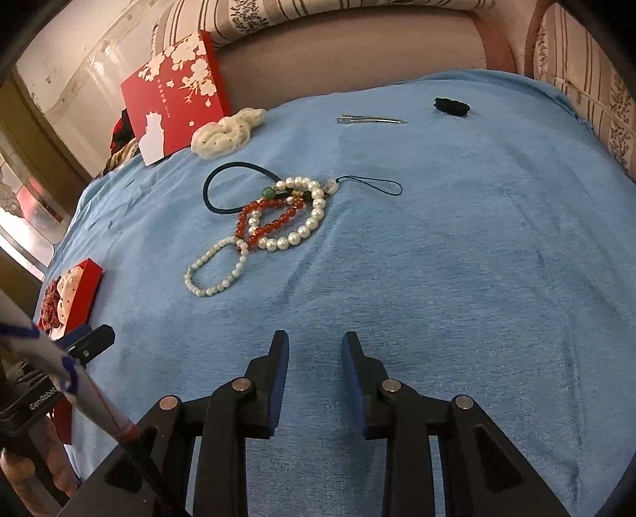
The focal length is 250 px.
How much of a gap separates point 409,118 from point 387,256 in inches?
8.08

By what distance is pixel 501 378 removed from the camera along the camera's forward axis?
9.3 cm

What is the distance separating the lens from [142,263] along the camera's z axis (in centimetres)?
23.1

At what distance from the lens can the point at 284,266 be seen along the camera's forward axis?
17.3 cm

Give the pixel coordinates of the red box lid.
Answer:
(175,96)

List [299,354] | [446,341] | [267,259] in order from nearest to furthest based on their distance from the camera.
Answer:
[446,341] → [299,354] → [267,259]

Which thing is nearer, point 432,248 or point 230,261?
point 432,248

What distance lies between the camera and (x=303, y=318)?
0.148 m

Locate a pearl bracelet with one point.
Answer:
[306,215]

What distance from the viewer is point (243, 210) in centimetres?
20.3

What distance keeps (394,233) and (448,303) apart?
61mm

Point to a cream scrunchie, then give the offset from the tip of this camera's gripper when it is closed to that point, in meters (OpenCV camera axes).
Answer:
(227,133), offset (-0.130, -0.245, 0.173)

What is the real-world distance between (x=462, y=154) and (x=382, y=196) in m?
0.101

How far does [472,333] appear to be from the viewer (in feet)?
0.369

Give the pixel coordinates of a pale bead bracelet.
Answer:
(211, 271)

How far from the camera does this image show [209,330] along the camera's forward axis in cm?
16.4

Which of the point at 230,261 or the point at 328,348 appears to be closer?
the point at 328,348

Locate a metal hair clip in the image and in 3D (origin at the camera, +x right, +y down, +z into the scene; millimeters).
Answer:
(372, 119), at (70, -188, 248)

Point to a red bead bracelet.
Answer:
[266,223]

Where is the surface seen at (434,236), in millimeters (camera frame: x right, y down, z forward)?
(81, -26, 149)

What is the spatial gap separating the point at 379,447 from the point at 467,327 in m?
0.080

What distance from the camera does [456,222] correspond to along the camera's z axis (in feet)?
0.486

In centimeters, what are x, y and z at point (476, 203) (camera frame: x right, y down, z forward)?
(12.2, -5.3, 15.0)
